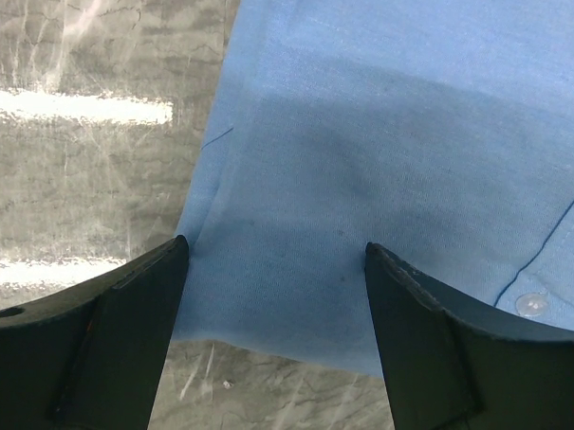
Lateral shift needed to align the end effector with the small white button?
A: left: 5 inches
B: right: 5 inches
B: right: 5 inches
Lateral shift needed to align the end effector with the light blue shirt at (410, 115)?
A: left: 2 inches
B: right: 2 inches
B: right: 2 inches
